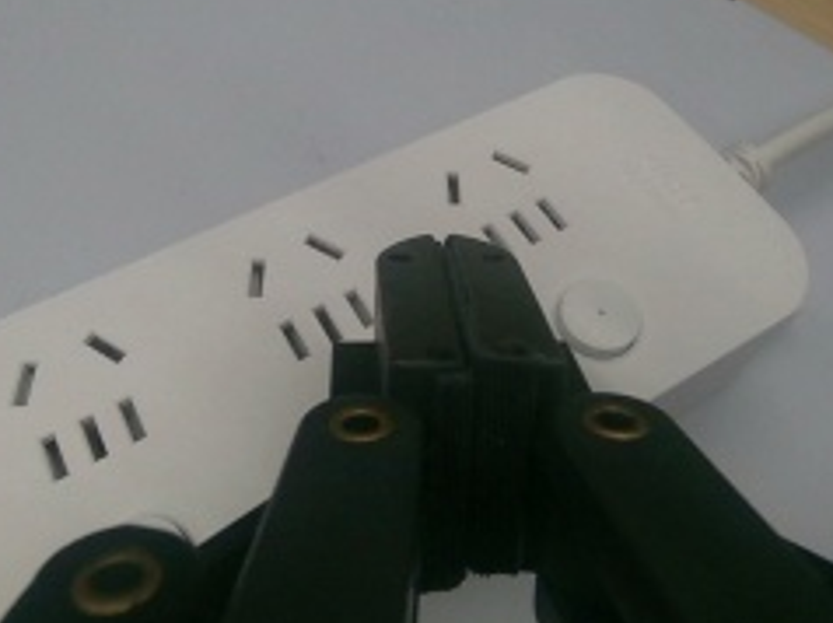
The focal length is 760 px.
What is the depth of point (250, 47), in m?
0.209
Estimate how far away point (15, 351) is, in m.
0.125
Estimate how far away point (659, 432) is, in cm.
6.7
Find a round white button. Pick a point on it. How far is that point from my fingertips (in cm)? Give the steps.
Where the fingertips would meet: pixel (415, 310), depth ≈ 11.2 cm
Round white button: pixel (600, 320), depth ≈ 13.0 cm
Forward = object depth - fingertip depth = 13.0 - 11.2 = 1.8 cm
Right of the fingertips ≈ 3.3 cm
Down from the fingertips ≈ 0.3 cm
Distance = √(forward² + right² + down²) = √(1.8² + 3.3² + 0.3²) = 3.8 cm
